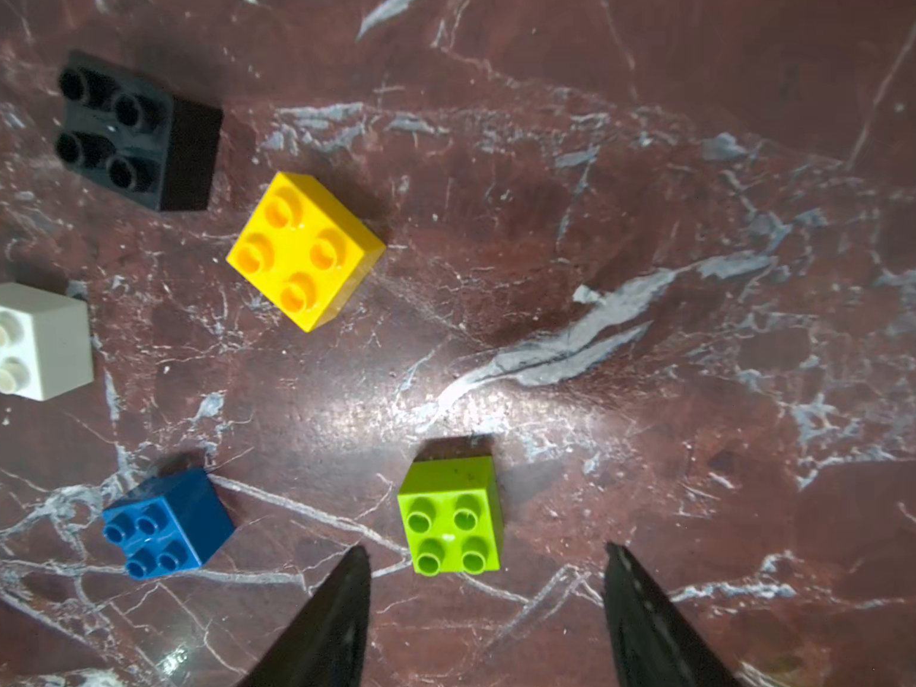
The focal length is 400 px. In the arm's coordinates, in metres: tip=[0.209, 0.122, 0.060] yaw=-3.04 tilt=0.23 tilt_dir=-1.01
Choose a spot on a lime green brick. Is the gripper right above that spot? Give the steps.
Lime green brick: pixel (449, 490)
Where the gripper would land: (504, 441)
Error right in the image ≈ -0.017 m
Error up in the image ≈ -0.009 m
Image right, in the arm's axes = (cos(yaw), sin(yaw)) = (cos(-3.04), sin(-3.04)) = (-0.995, -0.101)
Image up, in the arm's axes = (-sin(yaw), cos(yaw)) = (0.101, -0.995)
Move = error right × image right + error up × image up = -0.017 × (-0.995, -0.101) + (-0.009) × (0.101, -0.995) = (0.016, 0.011) m
Target = tip + move = (0.209, 0.122) + (0.016, 0.011) = (0.225, 0.133) m
Distance to move = √(0.016² + 0.011²) = 0.019 m
Lined up (within 0.02 m)? 0.019 < 0.02, so yes
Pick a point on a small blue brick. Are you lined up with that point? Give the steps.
Small blue brick: pixel (168, 525)
Where the gripper would land: (504, 441)
Error right in the image ≈ -0.128 m
Error up in the image ≈ -0.032 m
Image right, in the arm's axes = (cos(yaw), sin(yaw)) = (cos(-3.04), sin(-3.04)) = (-0.995, -0.101)
Image up, in the arm's axes = (-sin(yaw), cos(yaw)) = (0.101, -0.995)
Move = error right × image right + error up × image up = -0.128 × (-0.995, -0.101) + (-0.032) × (0.101, -0.995) = (0.124, 0.045) m
Target = tip + move = (0.209, 0.122) + (0.124, 0.045) = (0.333, 0.167) m
Distance to move = √(0.124² + 0.045²) = 0.132 m
Lined up (within 0.02 m)? 0.132 ≥ 0.02, so no
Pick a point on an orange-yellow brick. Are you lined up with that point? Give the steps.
Orange-yellow brick: pixel (307, 253)
Where the gripper would land: (504, 441)
Error right in the image ≈ -0.058 m
Error up in the image ≈ 0.065 m
Image right, in the arm's axes = (cos(yaw), sin(yaw)) = (cos(-3.04), sin(-3.04)) = (-0.995, -0.101)
Image up, in the arm's axes = (-sin(yaw), cos(yaw)) = (0.101, -0.995)
Move = error right × image right + error up × image up = -0.058 × (-0.995, -0.101) + 0.065 × (0.101, -0.995) = (0.064, -0.059) m
Target = tip + move = (0.209, 0.122) + (0.064, -0.059) = (0.273, 0.063) m
Distance to move = √(0.064² + (-0.059)²) = 0.087 m
Lined up (within 0.02 m)? 0.087 ≥ 0.02, so no
